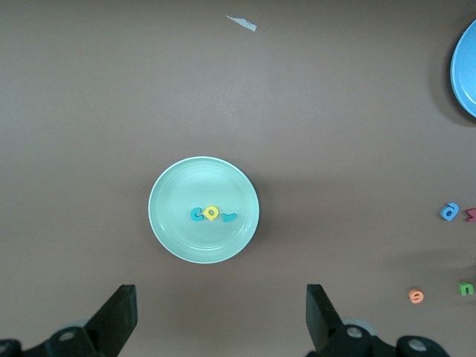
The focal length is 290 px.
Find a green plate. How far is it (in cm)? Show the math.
Location: (201, 182)
Endpoints: (149, 210), (258, 210)
Span in pixels = 258 − 149 = 109 px
True span ≈ 19.6 cm
Distance = focal length × true span ÷ span in pixels = 290 × 19.6 ÷ 109 = 52.1 cm
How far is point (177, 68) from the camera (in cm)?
50.0
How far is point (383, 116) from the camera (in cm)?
51.4
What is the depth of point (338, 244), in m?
0.552
